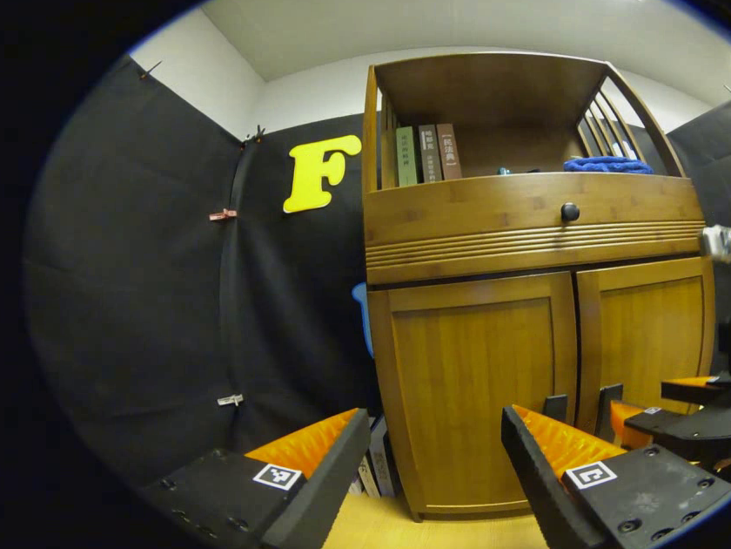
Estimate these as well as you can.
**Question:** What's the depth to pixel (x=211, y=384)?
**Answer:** 75 centimetres

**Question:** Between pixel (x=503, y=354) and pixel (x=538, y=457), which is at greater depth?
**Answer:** Pixel (x=503, y=354)

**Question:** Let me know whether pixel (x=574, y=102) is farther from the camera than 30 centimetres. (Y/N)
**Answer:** Y

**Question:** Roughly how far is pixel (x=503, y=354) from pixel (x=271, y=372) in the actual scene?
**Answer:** 80 centimetres

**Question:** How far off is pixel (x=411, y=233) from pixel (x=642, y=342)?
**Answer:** 38 centimetres

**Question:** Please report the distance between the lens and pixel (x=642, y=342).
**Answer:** 23 centimetres

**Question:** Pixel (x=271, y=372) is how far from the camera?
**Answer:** 87 centimetres

